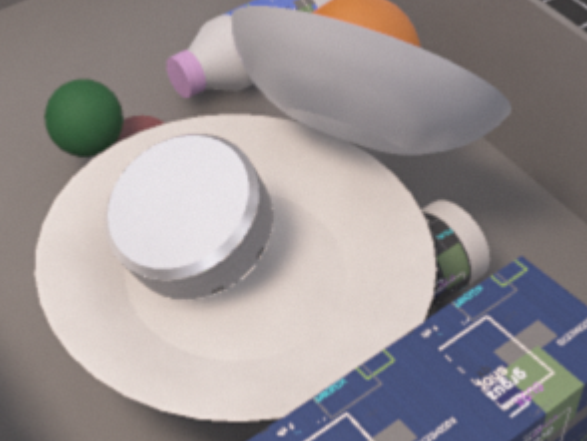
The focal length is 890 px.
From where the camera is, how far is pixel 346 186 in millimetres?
517

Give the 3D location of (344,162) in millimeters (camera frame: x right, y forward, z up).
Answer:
(29, 524, 33)

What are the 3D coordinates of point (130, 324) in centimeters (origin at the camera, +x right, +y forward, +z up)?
(-8.4, 45.2, -5.3)

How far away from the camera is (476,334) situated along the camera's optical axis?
1.342 feet

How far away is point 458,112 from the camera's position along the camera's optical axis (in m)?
0.44

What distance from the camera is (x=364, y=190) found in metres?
0.51

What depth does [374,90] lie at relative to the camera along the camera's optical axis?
431mm

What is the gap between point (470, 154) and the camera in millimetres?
624

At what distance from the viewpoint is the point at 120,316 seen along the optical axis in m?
0.45

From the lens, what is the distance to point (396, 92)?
430 mm
